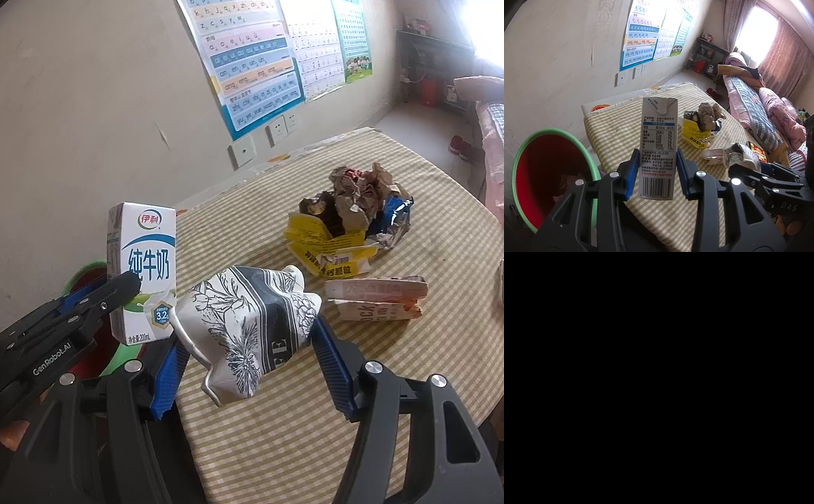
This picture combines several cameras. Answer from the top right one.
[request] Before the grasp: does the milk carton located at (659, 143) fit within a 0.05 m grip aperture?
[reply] Yes
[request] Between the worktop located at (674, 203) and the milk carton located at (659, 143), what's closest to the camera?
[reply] milk carton
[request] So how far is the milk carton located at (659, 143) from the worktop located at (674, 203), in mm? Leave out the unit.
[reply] 165
